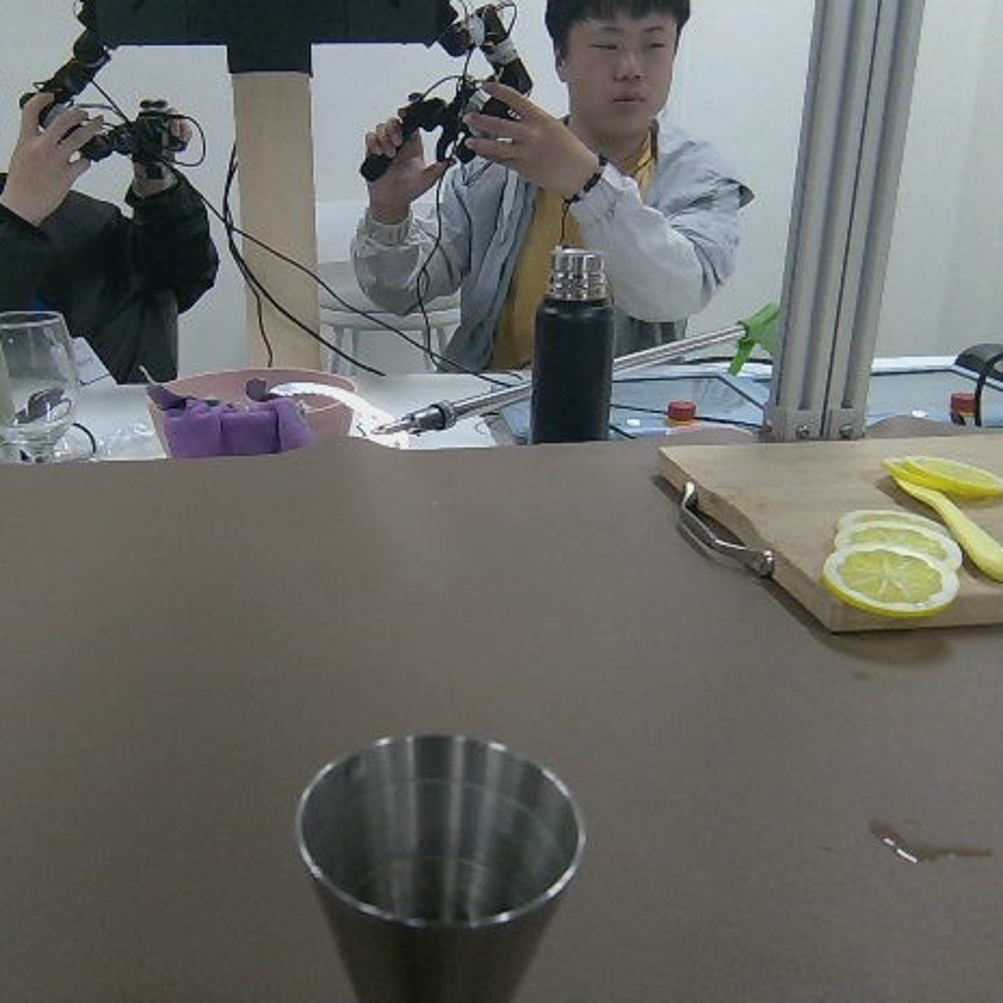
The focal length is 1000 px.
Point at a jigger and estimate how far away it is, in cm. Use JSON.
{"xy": [439, 841], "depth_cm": 19.1}
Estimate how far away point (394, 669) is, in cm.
44.0
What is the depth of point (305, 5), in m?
1.18
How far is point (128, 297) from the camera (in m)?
1.58
